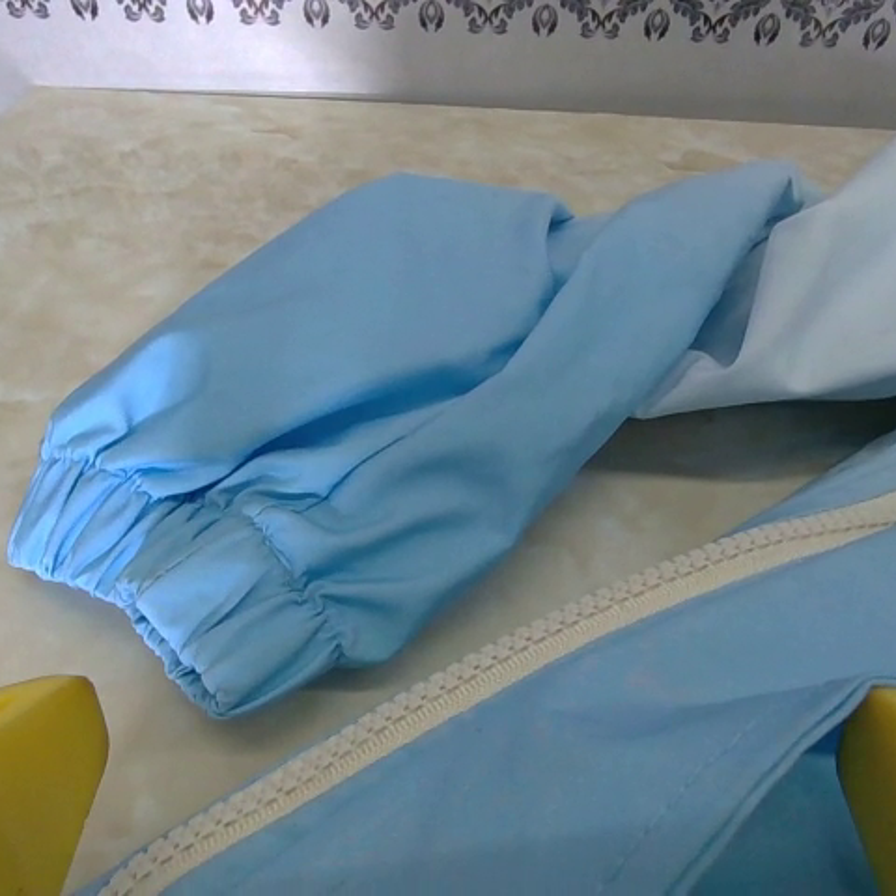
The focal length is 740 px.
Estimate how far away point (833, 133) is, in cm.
40.1
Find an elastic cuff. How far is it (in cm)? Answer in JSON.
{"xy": [180, 588], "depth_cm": 15.1}
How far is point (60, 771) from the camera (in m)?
0.086
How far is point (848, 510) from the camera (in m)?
0.151
